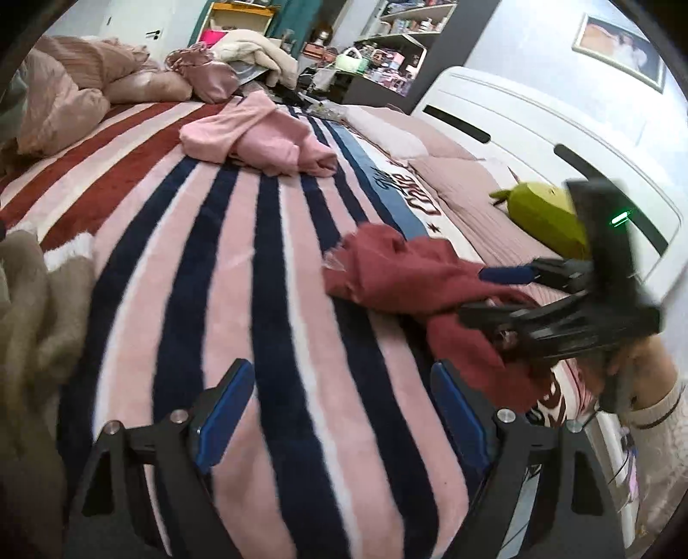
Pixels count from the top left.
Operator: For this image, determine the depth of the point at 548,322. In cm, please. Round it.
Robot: The point at 548,322 sits about 13cm away.
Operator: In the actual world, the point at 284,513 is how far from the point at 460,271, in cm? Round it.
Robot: The distance is about 23cm.
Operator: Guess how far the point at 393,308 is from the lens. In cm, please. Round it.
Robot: Roughly 22cm from the viewpoint.
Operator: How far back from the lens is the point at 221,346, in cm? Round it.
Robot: That's 16cm.
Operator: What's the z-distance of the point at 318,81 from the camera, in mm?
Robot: The camera is 1386mm from the point at 318,81.
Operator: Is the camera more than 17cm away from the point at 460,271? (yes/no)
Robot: yes
